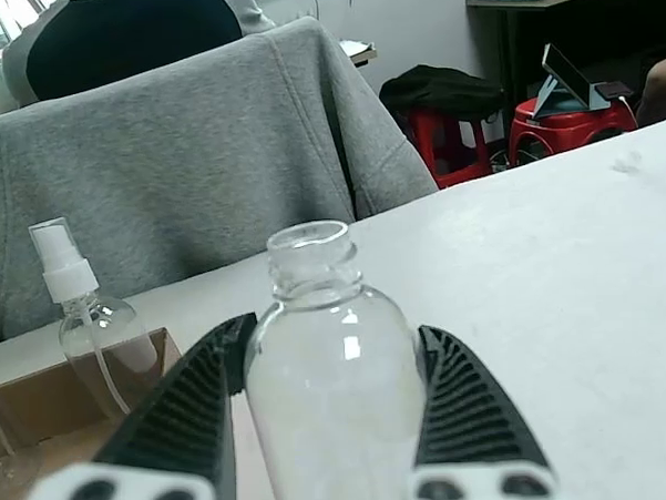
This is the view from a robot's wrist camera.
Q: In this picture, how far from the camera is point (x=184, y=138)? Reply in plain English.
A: In this image, the depth of point (x=184, y=138) is roughly 0.464 m.
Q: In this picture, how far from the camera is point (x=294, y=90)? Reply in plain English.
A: In this image, the depth of point (x=294, y=90) is roughly 0.477 m.
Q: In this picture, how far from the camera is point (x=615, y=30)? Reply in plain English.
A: In this image, the depth of point (x=615, y=30) is roughly 2.022 m.
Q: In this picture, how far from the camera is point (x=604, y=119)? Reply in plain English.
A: In this image, the depth of point (x=604, y=119) is roughly 1.584 m.
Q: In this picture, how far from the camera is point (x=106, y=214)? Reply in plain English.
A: In this image, the depth of point (x=106, y=214) is roughly 0.479 m.
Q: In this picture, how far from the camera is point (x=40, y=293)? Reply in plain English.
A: In this image, the depth of point (x=40, y=293) is roughly 0.508 m.
